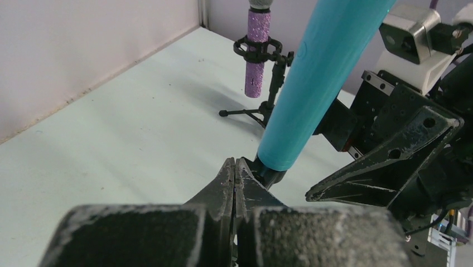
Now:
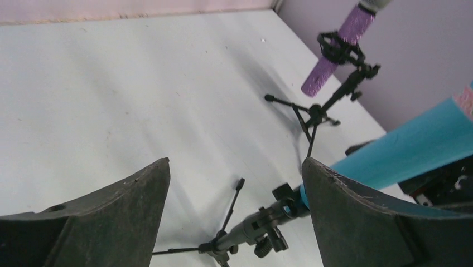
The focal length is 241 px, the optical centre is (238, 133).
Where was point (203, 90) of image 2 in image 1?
[162, 134]
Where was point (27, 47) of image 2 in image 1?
out of view
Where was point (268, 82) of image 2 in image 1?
[218, 97]
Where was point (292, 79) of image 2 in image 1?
[239, 85]
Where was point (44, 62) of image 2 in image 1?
[16, 177]
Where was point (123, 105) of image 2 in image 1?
[97, 182]
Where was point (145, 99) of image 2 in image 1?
[114, 167]
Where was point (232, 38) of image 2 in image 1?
[173, 72]
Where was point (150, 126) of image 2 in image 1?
[126, 190]
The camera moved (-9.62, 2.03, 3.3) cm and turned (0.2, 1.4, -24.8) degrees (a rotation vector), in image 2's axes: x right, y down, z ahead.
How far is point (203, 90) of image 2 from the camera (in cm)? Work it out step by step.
Same point in image 1: (162, 134)
Lens distortion: small
Without the rotation = (162, 134) rotated by (-0.2, -1.4, 24.8) degrees = (162, 101)
Shift in x = 162 - 203 = -41 px
Pixels from centre = 162 - 238 = -76 px
Depth = (focal length * move right - pixels from centre * move ahead) / shift = (241 * (-9.62) - (-76) * 3.3) / (-41) = (-2318.42 - (-250.8)) / (-41) = -2067.62 / (-41) = 50.4 cm
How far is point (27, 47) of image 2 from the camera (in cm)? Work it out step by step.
Same point in image 1: out of view, so can't triangulate
Depth by eye ~ 41.7 cm
